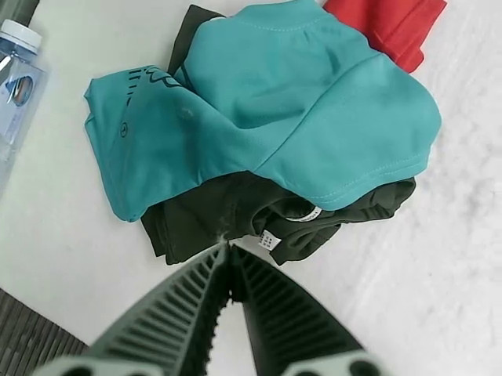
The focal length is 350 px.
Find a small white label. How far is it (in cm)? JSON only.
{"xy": [269, 242], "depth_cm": 27.0}
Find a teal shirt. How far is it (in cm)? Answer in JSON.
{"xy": [293, 103], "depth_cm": 21.8}
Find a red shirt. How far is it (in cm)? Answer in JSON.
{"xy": [396, 27], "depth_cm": 25.7}
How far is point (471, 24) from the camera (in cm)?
26.5
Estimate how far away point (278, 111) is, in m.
0.22
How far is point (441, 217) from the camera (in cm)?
26.3
